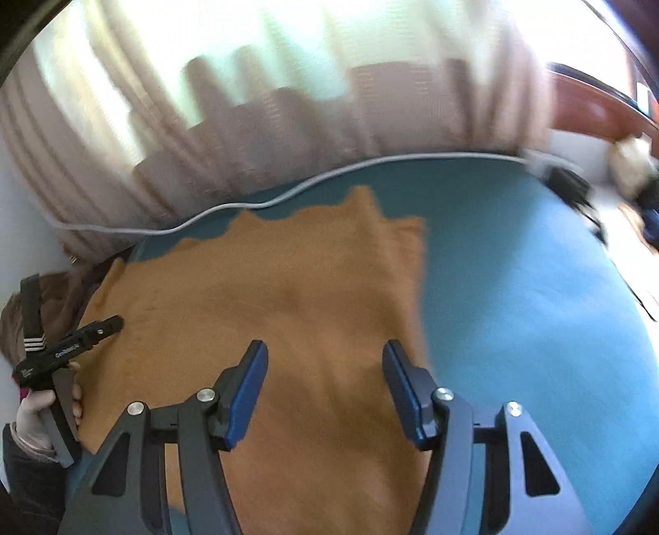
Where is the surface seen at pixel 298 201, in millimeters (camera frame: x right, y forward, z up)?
(-33, 343, 109)

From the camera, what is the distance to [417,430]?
0.067 m

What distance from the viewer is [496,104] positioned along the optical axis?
247 mm

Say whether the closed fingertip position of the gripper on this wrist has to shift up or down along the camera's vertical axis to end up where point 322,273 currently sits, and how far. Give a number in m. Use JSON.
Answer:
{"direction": "up", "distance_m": 0.041}

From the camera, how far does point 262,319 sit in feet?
0.653

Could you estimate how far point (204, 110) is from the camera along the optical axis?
0.307 m

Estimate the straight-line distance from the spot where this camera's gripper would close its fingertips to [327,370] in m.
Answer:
0.032

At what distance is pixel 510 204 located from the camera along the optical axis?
22.3 centimetres

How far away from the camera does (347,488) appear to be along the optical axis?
0.101 m

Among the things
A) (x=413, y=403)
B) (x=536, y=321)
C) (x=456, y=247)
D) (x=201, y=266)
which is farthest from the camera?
(x=201, y=266)

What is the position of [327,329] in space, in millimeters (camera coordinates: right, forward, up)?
(4, 173, -35)

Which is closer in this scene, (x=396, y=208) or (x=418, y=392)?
(x=418, y=392)

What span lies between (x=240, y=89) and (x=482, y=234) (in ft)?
1.268

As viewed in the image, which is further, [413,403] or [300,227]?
[300,227]

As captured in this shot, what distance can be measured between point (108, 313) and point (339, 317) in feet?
1.217

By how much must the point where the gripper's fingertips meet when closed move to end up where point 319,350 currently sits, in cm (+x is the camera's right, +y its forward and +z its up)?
(-0.3, 3.4, -1.1)

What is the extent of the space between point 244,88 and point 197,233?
24.5 cm

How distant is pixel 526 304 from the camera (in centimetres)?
14.7

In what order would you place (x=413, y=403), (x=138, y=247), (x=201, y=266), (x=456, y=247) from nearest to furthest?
(x=413, y=403) < (x=456, y=247) < (x=201, y=266) < (x=138, y=247)

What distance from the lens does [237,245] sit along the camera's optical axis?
0.963 ft

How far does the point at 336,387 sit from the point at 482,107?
1.392 ft

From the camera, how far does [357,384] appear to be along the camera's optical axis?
0.141 metres

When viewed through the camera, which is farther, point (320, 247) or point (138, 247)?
point (138, 247)

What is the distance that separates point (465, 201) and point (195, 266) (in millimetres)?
336

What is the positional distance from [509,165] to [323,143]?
30.1 cm

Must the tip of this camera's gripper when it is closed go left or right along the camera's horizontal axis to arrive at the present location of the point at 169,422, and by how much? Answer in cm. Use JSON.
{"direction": "left", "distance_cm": 5.3}

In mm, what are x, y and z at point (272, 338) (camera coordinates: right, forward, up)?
(-36, 182, -45)
